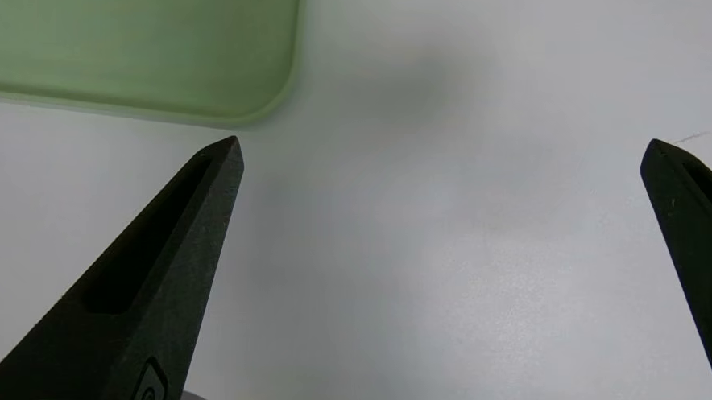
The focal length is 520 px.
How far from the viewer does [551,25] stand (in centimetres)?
24.9

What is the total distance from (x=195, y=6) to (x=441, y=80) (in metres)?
0.129

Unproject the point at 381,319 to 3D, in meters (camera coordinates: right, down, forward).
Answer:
(0.014, 0.062, 0.273)

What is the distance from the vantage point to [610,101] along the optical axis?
250 millimetres

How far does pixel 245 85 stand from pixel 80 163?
9.5 cm

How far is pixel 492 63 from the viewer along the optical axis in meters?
0.254

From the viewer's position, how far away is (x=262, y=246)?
0.901ft

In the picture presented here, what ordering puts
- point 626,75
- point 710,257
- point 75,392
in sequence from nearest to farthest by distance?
point 75,392
point 710,257
point 626,75

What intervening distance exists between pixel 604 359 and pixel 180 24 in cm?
27.6

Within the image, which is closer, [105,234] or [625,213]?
[625,213]

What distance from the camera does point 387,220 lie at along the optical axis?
0.876 feet

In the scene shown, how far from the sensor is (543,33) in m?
0.250

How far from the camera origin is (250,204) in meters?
0.273

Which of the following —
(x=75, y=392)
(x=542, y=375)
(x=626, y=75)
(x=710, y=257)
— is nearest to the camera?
(x=75, y=392)

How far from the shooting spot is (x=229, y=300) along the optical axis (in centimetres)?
28.0

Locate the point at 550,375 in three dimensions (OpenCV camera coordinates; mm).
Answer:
(101, 91, 268)

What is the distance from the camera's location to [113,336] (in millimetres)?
71

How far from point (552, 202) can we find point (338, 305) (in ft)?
0.398

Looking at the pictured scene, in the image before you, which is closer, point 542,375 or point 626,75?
point 626,75

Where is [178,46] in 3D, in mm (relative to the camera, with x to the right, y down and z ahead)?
(-89, -77, 266)

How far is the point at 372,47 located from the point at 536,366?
18.4 cm

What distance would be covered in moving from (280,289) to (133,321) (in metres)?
0.205

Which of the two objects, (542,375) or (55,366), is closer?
(55,366)
